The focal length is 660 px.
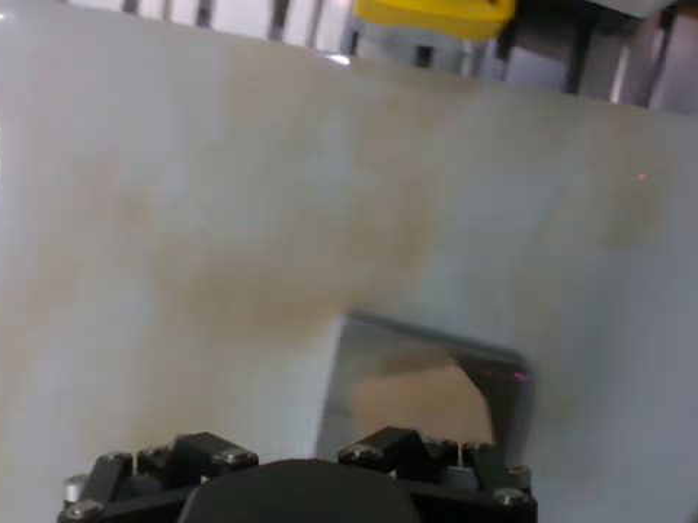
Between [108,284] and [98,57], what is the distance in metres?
0.124

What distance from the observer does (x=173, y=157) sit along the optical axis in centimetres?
35.7

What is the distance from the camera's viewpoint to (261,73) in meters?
0.354

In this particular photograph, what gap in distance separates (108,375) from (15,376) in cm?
5.3

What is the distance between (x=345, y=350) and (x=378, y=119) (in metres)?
0.128

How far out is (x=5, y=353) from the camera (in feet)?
1.195

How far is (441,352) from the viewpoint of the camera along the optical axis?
36.4 centimetres

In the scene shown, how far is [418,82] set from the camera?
14.07 inches

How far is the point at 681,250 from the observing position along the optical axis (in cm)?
36.8

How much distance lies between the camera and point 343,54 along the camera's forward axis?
35.6 centimetres

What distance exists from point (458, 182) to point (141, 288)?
18.5 centimetres

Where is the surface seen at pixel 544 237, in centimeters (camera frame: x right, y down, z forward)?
(10.6, -1.3, 36.6)

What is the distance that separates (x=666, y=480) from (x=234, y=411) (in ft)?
0.801

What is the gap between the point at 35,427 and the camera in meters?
0.369

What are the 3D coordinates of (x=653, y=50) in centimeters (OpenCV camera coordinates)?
(16.2, -11.3, 36.2)

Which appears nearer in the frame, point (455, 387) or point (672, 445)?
point (455, 387)

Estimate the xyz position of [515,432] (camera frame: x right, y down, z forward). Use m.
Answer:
(0.092, 0.095, 0.374)

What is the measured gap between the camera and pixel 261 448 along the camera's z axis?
37.2 centimetres

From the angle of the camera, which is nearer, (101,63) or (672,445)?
(101,63)

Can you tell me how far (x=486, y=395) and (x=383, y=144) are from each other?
14.9 centimetres
